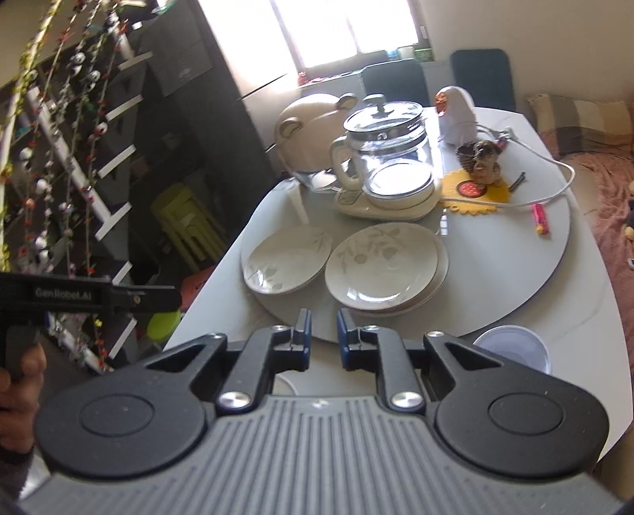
the bowl @ (x=513, y=349) depth from viewpoint:
0.307 meters.
